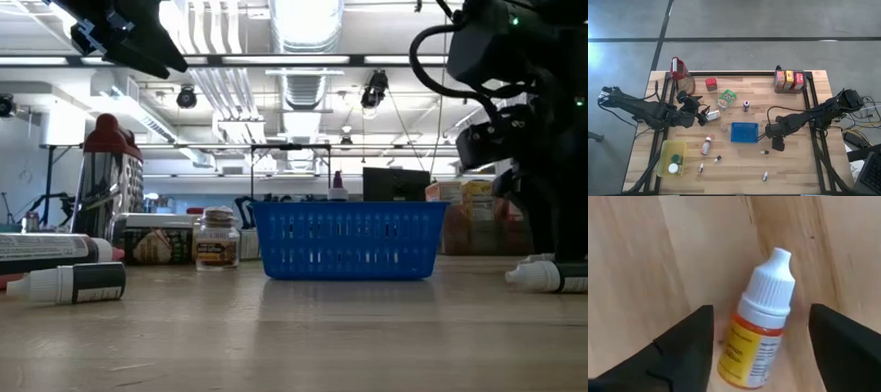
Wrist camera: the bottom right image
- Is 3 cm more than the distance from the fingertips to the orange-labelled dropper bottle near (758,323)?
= Yep
